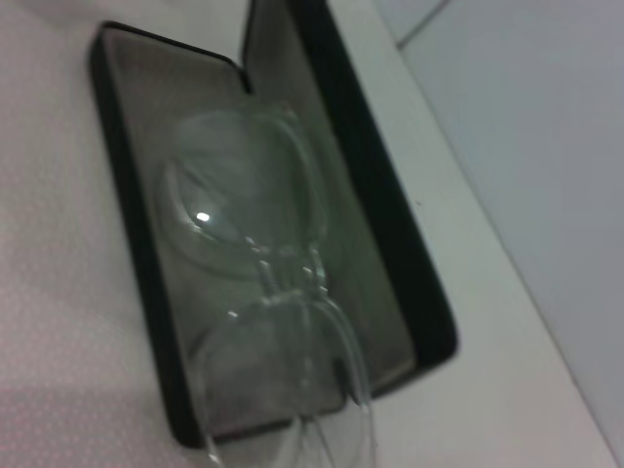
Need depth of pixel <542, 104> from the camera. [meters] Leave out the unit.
0.381
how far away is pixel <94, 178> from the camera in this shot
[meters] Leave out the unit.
0.230
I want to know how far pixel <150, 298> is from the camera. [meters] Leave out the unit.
0.216
